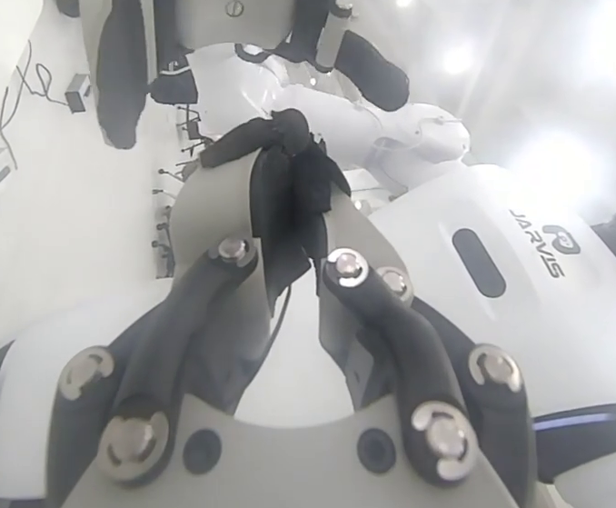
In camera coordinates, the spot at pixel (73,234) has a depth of 2.2 metres.
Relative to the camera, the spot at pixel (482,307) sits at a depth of 0.4 metres.
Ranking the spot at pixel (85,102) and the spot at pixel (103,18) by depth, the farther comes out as the spot at pixel (85,102).
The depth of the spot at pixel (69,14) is 2.2 metres.
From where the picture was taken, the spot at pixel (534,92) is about 5.6 metres away.
